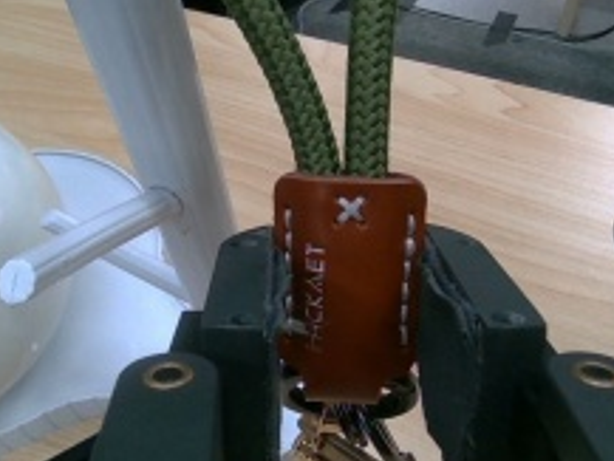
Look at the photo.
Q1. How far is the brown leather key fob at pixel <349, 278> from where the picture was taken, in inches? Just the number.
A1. 3.4

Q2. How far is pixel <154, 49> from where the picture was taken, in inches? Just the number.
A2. 4.5

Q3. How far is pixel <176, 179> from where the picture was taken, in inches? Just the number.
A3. 5.4

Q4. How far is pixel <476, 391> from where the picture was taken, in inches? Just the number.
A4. 2.9

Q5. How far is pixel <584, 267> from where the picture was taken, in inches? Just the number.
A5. 11.0

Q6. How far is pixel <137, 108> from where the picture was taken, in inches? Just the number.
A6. 4.9

